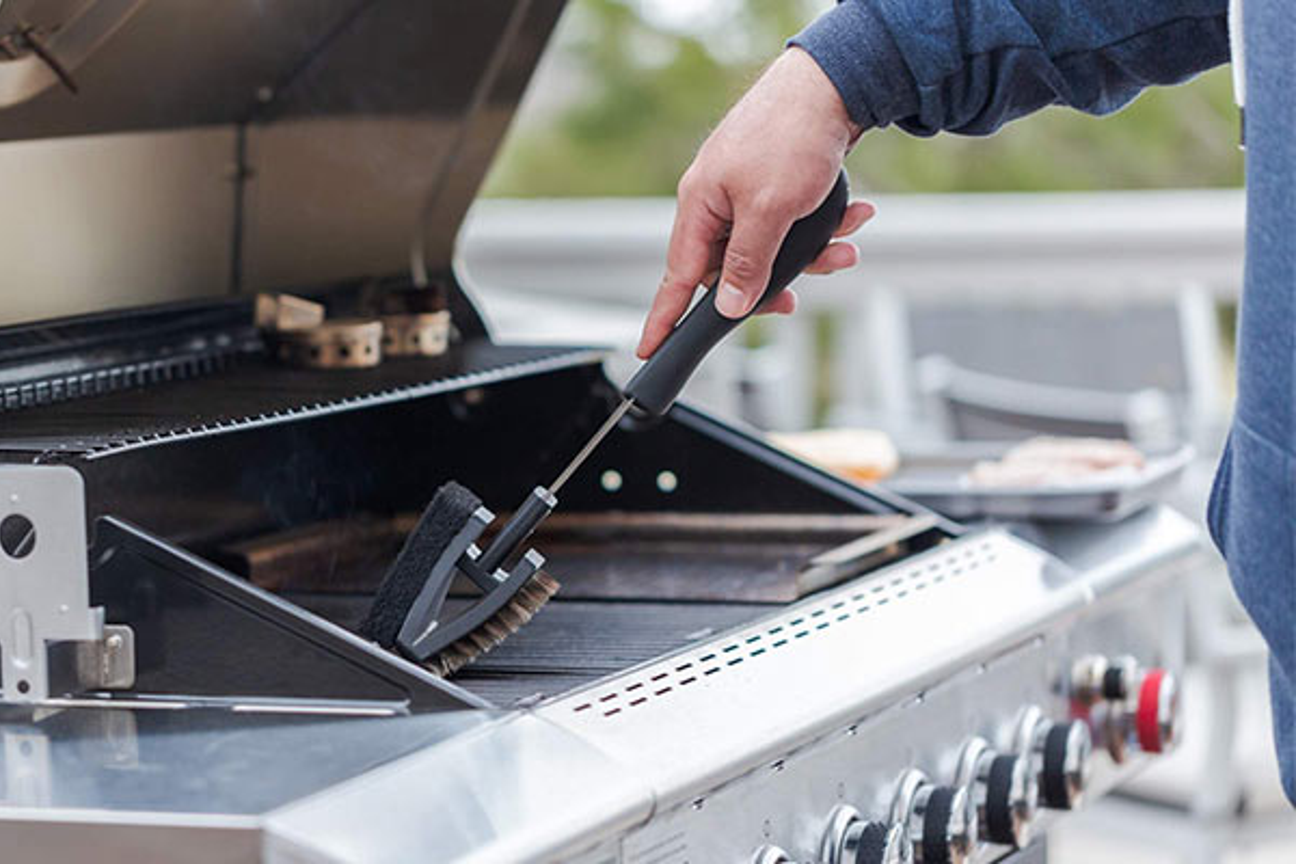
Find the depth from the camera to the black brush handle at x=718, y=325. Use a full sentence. The distance from the camera to the black brush handle at x=718, y=325 is 6.5 ft.
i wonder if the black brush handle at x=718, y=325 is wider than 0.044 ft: Yes
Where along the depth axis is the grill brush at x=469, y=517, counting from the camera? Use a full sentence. The grill brush at x=469, y=517 is at a depth of 6.2 ft.
